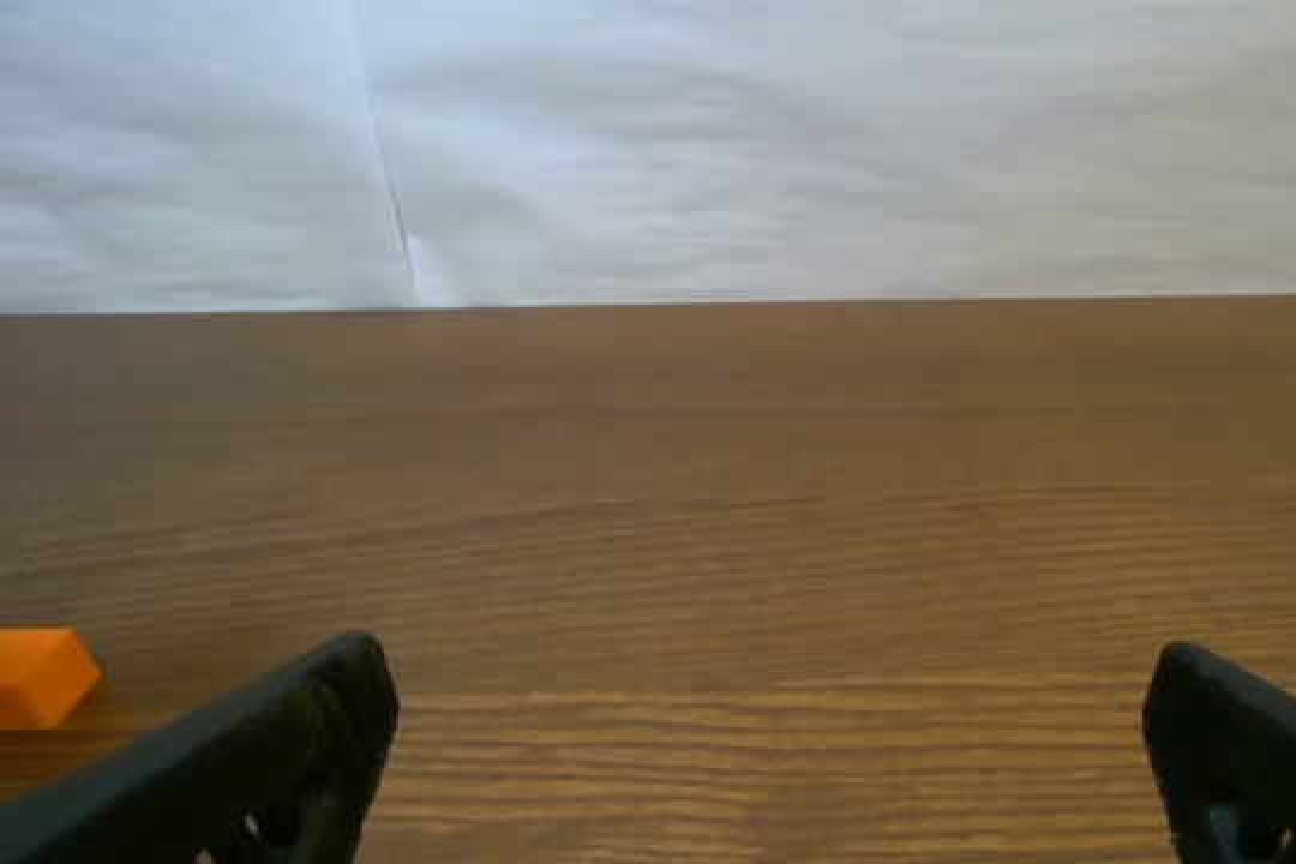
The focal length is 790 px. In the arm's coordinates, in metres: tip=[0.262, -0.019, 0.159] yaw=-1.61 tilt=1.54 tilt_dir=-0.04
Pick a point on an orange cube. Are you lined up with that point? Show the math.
Orange cube: at (44, 678)
Spot straight below the gripper: below the image
Offset right in the image ~ -0.271 m
Offset up in the image ~ 0.131 m
Image right, in the arm's axes = (cos(yaw), sin(yaw)) = (cos(-1.61), sin(-1.61)) = (-0.039, -0.999)
Image up, in the arm's axes = (-sin(yaw), cos(yaw)) = (0.999, -0.039)
Move = offset right * image right + offset up * image up = -0.271 * (-0.039, -0.999) + 0.131 * (0.999, -0.039) = (0.141, 0.266) m
Goal = tip + move = (0.262, -0.019) + (0.141, 0.266) = (0.403, 0.247) m
Distance to move = sqrt(0.141**2 + 0.266**2) = 0.301 m
Lined up (within 0.02 m)? 0.301 >= 0.02, so no
